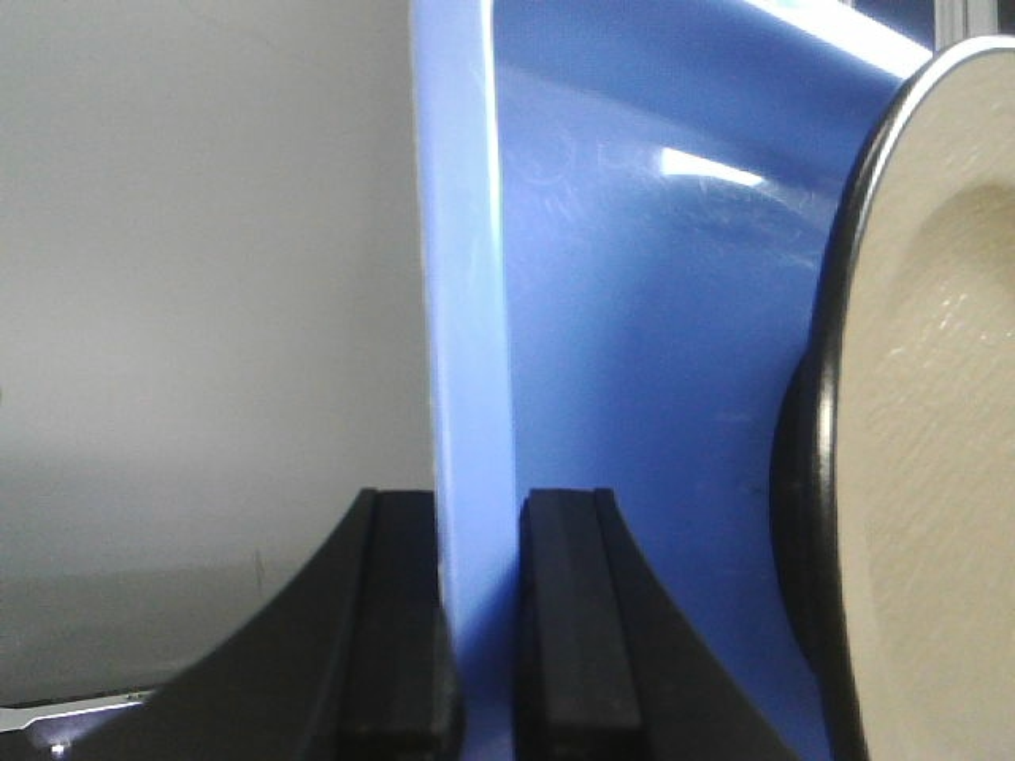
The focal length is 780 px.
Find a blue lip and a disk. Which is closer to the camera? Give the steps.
Blue lip: at (468, 287), depth ≈ 11.1 cm
Disk: at (938, 411), depth ≈ 20.9 cm
Depths: 11.1 < 20.9
Closer to the camera: blue lip
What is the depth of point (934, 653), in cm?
19.8
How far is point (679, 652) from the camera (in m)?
0.076
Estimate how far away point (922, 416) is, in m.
0.204
